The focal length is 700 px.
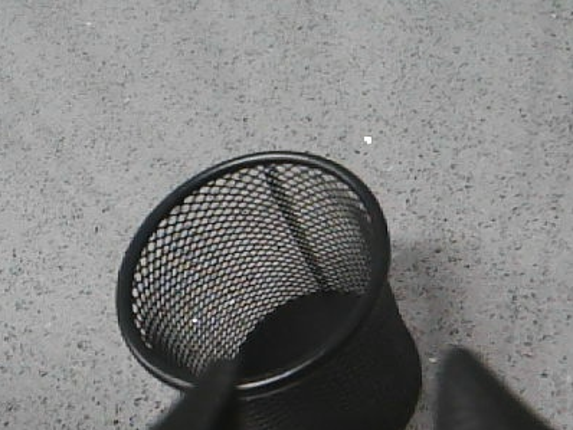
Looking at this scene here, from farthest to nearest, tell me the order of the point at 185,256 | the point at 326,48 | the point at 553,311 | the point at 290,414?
the point at 326,48
the point at 553,311
the point at 185,256
the point at 290,414

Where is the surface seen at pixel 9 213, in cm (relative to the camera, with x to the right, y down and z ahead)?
(-15.5, -0.1, 41.2)

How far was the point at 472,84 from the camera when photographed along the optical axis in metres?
0.371

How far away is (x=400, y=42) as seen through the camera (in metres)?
0.407

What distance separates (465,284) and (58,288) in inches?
8.00

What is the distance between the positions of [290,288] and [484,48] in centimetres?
18.7

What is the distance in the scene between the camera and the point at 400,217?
0.333 m

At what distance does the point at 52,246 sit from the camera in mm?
387

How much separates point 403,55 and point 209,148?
12.3cm

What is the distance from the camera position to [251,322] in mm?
295

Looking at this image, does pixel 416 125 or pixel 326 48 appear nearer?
pixel 416 125

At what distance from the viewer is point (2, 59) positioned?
1.666 ft

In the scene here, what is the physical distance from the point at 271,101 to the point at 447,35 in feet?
0.354

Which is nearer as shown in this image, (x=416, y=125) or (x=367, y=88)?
(x=416, y=125)

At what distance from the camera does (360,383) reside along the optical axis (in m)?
0.223

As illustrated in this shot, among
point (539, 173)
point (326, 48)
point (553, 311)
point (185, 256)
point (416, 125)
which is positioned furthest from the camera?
point (326, 48)

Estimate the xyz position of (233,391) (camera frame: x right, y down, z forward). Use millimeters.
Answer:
(-7, 25, 101)

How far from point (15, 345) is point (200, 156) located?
0.437 feet

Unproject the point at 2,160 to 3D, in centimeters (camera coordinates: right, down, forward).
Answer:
(-17.0, -3.3, 44.2)

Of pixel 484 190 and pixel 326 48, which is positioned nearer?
pixel 484 190

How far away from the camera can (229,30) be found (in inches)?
18.01

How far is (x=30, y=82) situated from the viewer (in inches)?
18.97

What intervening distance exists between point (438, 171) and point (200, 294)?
0.145m
